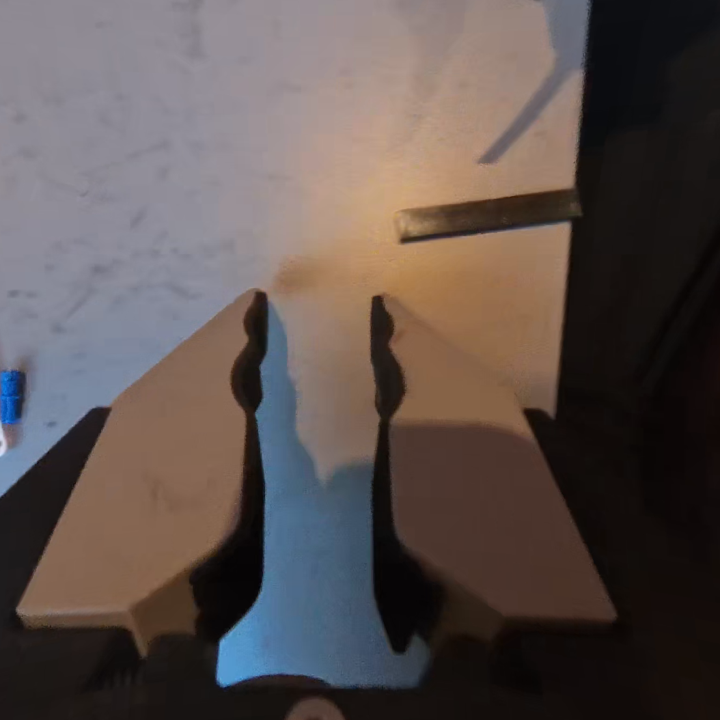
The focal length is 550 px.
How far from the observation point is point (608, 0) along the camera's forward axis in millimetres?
230

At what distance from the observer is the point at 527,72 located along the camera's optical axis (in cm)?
15.3

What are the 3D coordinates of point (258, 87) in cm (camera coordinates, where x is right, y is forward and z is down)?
(-3.0, 15.6, -7.9)

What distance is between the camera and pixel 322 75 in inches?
6.11

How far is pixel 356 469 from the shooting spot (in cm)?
15.7

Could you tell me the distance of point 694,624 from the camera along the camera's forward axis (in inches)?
2.60

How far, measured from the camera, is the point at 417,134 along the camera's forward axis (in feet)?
0.507

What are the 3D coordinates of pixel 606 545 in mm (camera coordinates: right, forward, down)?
(31, 74, 24)

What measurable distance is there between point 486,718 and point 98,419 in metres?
0.070

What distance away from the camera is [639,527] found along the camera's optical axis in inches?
3.06

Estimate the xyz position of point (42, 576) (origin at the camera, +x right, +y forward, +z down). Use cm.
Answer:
(-3.9, 6.5, 2.6)

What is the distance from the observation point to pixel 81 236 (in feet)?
0.520

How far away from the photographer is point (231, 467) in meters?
0.081
